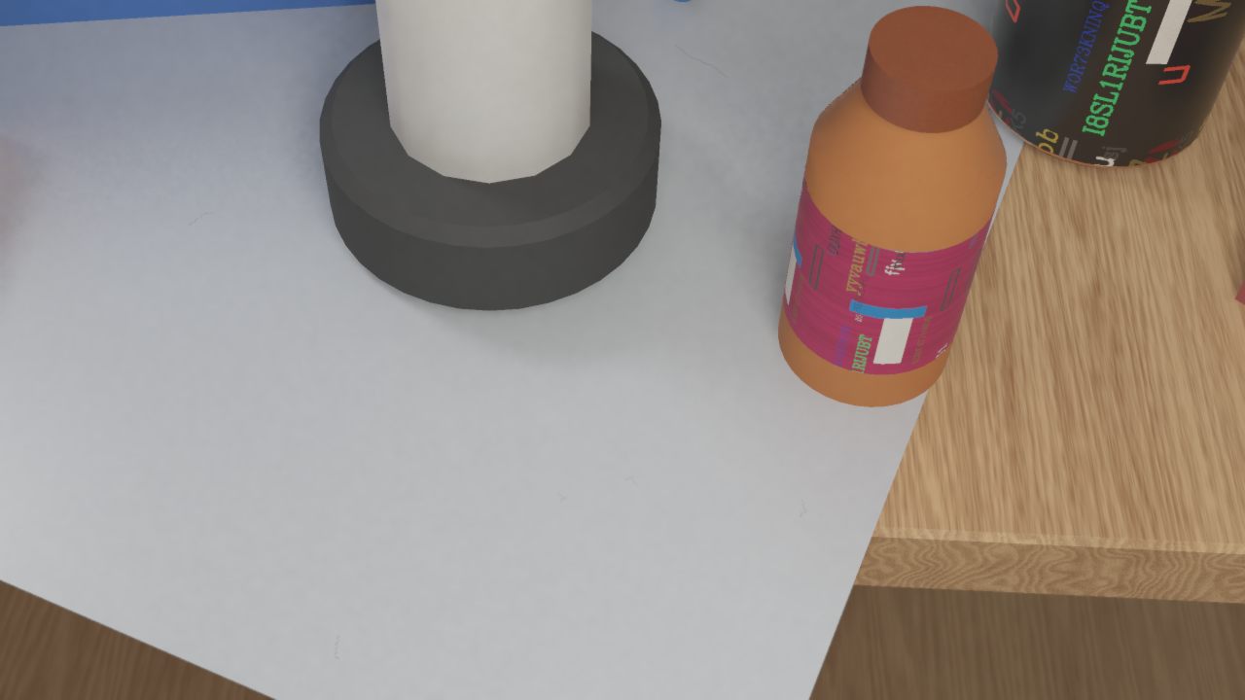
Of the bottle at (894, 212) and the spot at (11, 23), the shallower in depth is the bottle at (894, 212).
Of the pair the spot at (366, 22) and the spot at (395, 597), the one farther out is the spot at (366, 22).
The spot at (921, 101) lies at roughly 360 millimeters from the camera.
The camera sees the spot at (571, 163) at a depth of 443 millimeters.
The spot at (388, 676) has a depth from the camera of 382 millimeters.
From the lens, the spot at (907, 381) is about 430 millimeters away.
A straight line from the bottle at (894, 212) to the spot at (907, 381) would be 69 millimeters long.
